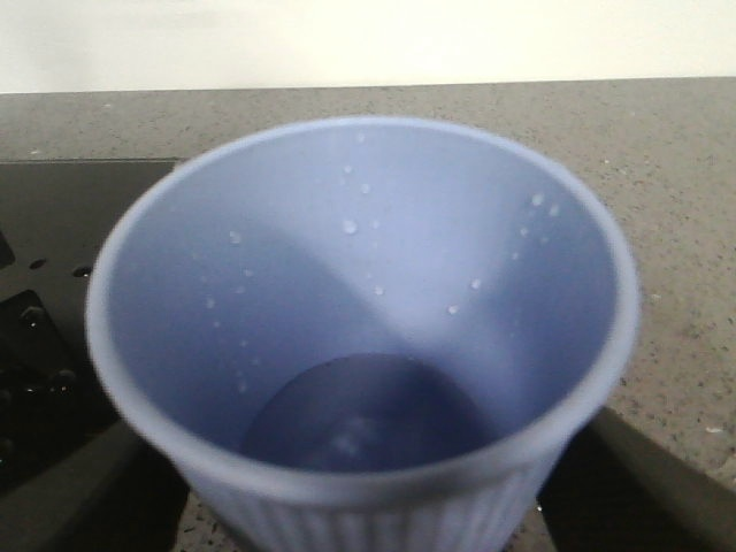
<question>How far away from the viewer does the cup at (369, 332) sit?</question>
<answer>153 millimetres</answer>
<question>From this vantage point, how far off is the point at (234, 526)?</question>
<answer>76 millimetres</answer>
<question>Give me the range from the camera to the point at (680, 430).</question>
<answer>178 millimetres</answer>
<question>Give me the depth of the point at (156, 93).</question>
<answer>368 millimetres</answer>
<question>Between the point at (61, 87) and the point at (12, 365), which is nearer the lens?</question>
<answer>The point at (12, 365)</answer>
